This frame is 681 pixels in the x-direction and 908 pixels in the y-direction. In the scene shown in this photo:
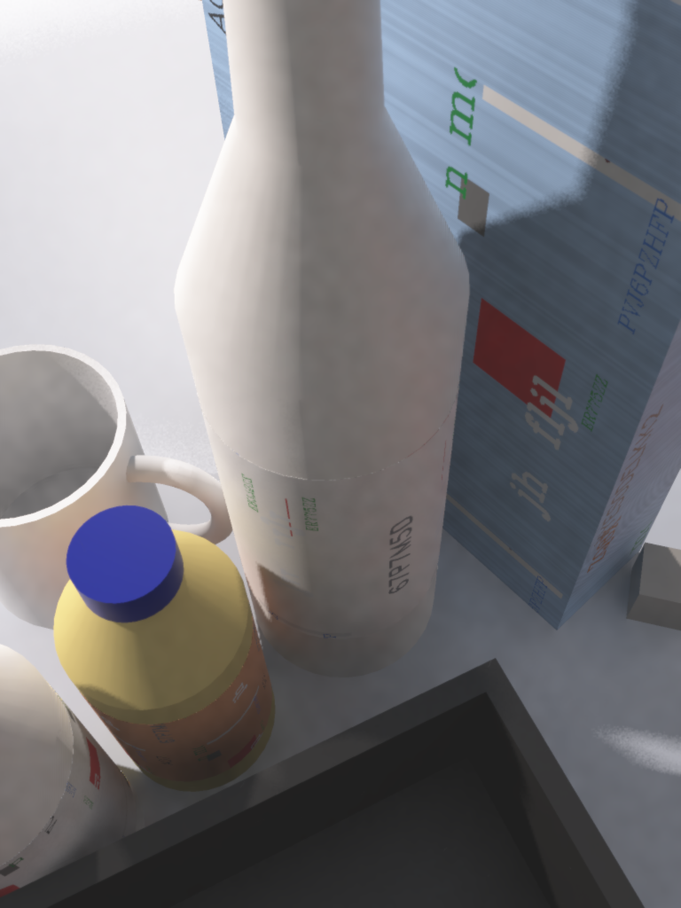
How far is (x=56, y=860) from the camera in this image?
0.277 m

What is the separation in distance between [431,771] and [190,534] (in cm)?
13.0

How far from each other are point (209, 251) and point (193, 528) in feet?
0.616

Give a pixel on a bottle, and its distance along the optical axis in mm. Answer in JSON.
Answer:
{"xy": [165, 648], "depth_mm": 274}

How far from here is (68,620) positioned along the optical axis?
284mm

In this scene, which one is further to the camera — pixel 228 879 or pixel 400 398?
pixel 228 879

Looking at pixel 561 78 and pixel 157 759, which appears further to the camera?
pixel 157 759

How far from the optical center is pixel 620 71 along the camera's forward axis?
201 millimetres

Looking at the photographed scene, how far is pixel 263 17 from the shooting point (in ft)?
0.563

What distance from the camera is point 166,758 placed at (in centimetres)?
32.3

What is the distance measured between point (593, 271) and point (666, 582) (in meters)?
0.174

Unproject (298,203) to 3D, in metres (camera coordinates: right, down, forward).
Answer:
(-0.009, -0.052, 0.201)

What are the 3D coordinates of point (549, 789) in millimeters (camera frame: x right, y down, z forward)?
(62, 99, 284)

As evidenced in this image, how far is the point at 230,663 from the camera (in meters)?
0.288

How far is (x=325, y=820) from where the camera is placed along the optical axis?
33.9 centimetres

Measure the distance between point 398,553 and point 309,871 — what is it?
0.125m

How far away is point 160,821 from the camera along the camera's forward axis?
11.11 inches

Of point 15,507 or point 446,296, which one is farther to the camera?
point 15,507
